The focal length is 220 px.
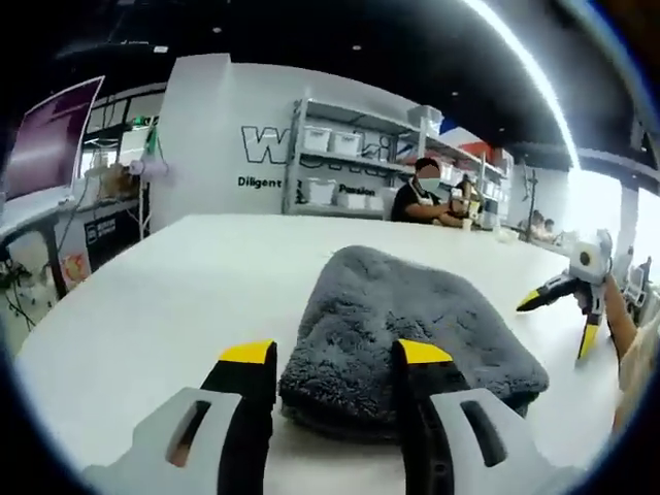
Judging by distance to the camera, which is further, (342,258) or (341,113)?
(341,113)

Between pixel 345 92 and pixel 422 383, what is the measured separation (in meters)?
3.219

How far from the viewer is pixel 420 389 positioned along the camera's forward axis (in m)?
0.064

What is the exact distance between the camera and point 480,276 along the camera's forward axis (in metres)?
0.409

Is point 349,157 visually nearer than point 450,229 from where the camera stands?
No

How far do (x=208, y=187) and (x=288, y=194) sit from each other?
0.971 metres

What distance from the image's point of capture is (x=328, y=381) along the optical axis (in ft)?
0.275

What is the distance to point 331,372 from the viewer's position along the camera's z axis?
0.087 metres

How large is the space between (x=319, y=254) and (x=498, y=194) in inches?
179.03

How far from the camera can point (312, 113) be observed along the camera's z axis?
7.332 feet

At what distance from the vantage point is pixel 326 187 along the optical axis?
2.290 metres

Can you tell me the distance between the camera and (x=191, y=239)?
467 millimetres

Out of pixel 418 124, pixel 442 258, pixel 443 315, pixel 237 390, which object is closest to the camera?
pixel 237 390

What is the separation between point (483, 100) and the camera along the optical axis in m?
2.211

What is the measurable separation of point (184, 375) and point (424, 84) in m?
3.538

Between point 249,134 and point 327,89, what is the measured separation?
47.50 inches

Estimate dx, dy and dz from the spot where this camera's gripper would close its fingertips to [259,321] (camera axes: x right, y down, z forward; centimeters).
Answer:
(-7.6, 2.7, 8.7)

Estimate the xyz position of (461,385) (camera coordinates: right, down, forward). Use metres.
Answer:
(0.049, 0.053, 0.061)

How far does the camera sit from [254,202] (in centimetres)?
247.8

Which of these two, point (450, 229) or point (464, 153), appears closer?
point (450, 229)

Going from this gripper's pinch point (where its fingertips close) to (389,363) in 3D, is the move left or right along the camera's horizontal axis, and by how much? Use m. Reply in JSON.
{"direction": "right", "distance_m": 0.030}

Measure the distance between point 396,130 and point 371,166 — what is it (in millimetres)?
631

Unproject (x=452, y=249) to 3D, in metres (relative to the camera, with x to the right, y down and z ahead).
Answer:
(0.405, 0.006, 0.671)

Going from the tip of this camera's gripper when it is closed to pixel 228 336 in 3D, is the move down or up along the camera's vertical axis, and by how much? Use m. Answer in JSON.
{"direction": "down", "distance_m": 0.034}

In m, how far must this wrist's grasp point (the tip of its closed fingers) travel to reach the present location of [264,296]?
0.165

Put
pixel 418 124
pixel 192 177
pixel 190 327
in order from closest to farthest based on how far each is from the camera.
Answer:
1. pixel 190 327
2. pixel 192 177
3. pixel 418 124

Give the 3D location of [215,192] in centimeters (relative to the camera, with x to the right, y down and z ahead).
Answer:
(-138.9, -64.5, 223.7)
